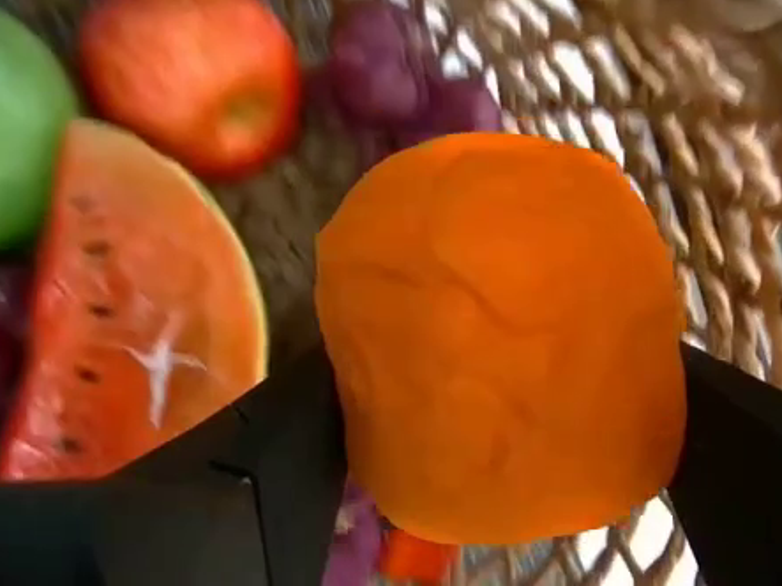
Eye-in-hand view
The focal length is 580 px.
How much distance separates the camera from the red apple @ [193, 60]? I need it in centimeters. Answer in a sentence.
From the lens, the red apple @ [193, 60] is about 18.7 centimeters away.
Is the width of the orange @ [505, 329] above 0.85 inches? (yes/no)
yes
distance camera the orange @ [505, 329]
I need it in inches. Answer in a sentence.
The camera sees the orange @ [505, 329] at a depth of 3.3 inches.
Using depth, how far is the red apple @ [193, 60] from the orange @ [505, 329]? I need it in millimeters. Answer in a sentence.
distance from the red apple @ [193, 60] to the orange @ [505, 329] is roughly 160 millimeters
